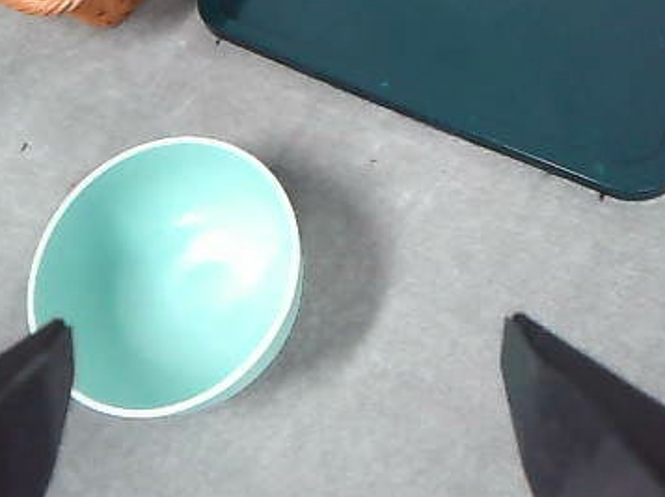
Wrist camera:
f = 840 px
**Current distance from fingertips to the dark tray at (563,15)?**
approximately 325 mm

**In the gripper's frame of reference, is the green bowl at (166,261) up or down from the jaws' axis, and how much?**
down by 129 mm

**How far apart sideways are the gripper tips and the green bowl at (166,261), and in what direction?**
left by 59 mm

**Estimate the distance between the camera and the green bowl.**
approximately 407 mm

